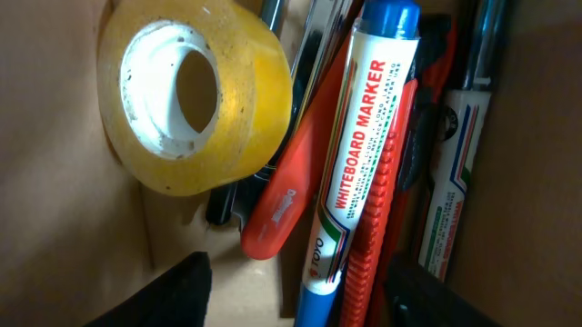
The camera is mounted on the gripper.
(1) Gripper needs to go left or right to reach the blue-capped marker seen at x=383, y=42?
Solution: Pretty sure it's right.
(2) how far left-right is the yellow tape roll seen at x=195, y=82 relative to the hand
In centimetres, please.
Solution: Should be 3.2 centimetres to the left.
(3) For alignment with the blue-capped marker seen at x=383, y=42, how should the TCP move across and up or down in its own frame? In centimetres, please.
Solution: The gripper should go 2.2 centimetres to the right and 6.7 centimetres up.
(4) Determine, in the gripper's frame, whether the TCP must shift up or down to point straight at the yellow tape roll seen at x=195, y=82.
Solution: To aim directly at the yellow tape roll seen at x=195, y=82, the end effector must shift, in its own frame, up.
